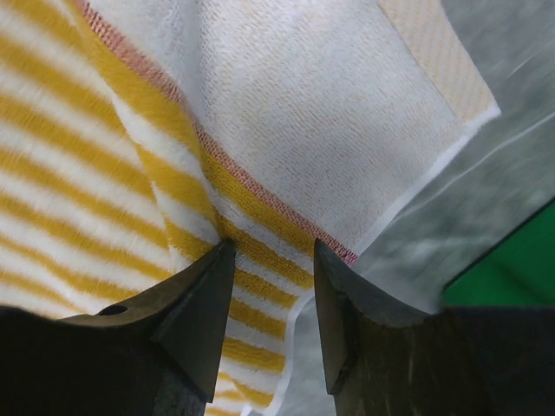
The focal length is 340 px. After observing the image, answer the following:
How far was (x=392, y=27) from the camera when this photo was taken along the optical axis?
0.389 feet

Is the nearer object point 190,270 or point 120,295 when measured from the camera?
point 190,270

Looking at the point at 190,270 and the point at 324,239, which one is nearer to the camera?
the point at 190,270

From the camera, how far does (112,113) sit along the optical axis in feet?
0.371

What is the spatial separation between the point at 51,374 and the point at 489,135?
0.559 feet

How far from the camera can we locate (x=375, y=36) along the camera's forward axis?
11.9 cm

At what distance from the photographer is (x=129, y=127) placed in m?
0.113

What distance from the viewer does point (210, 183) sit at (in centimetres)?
13.2

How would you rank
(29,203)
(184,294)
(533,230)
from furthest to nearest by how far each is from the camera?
(533,230)
(29,203)
(184,294)

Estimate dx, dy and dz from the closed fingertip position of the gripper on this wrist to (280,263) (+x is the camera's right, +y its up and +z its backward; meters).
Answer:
(0.003, -0.008, -0.007)

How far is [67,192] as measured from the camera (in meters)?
0.123

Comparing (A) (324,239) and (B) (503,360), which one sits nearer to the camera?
(B) (503,360)

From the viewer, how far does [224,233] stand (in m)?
0.144

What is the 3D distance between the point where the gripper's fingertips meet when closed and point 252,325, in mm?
44

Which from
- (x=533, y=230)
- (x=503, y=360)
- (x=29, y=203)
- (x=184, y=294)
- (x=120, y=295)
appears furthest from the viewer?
(x=533, y=230)

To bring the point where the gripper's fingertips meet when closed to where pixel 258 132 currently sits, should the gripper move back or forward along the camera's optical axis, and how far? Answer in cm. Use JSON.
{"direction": "back", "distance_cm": 2.3}

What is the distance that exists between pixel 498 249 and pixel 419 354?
0.566 ft

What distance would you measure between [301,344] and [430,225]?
0.095 m

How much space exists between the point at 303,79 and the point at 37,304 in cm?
14.2

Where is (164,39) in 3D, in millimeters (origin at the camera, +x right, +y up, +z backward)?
(-36, 50, -102)

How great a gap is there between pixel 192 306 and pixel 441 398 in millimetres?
65

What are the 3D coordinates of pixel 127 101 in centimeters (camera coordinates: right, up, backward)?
(-5.0, 3.3, -10.8)

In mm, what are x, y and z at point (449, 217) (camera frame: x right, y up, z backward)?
(82, -6, -169)

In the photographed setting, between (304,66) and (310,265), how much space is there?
0.285 ft

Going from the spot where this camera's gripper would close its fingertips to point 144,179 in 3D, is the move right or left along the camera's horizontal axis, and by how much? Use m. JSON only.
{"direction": "left", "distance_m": 0.046}

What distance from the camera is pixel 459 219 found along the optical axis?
0.560ft

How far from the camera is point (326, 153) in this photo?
0.136 metres
